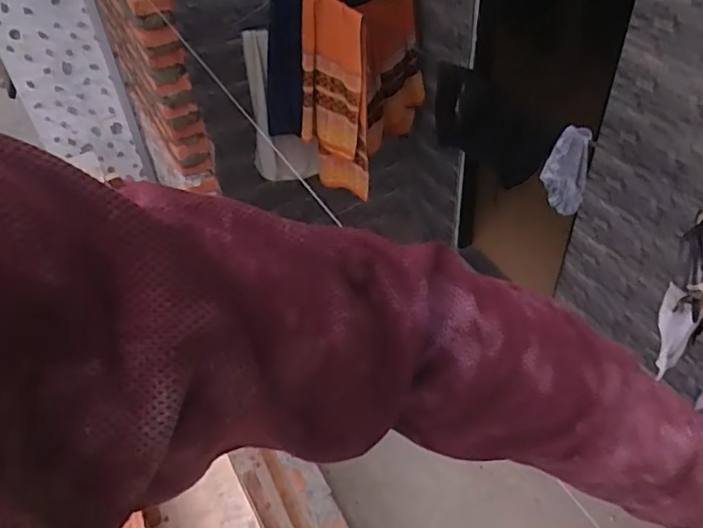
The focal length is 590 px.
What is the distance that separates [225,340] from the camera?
164mm

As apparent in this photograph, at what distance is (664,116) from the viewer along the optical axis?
1920mm

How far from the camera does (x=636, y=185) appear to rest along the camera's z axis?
2.121m

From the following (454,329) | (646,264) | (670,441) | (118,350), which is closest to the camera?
(118,350)

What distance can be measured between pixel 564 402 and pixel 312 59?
6.414 feet

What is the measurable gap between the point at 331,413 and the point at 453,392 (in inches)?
3.29

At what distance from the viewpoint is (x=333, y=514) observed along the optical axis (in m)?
2.255

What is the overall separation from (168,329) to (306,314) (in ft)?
0.214

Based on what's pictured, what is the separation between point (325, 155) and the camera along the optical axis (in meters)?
2.336

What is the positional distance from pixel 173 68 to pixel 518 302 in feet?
4.761

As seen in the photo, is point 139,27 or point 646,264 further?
point 646,264

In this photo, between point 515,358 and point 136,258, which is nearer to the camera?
point 136,258

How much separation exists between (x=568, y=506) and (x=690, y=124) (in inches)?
64.35

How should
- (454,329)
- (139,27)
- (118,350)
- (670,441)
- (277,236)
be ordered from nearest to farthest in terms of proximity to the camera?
(118,350) < (277,236) < (454,329) < (670,441) < (139,27)

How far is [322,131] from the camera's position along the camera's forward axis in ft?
7.518

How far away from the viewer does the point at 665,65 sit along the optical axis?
1.813 metres

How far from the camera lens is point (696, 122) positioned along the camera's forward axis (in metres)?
1.810

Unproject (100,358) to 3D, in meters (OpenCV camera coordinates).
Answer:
(-0.062, 0.023, 0.143)

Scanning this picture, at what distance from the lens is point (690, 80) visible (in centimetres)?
174.8

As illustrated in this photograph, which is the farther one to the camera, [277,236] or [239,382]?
[277,236]

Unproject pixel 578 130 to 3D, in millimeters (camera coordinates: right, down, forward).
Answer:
(580, -341, 1519)

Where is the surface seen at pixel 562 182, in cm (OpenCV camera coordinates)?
(57.1, -22.1, 161.1)

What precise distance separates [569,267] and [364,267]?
2.587 meters
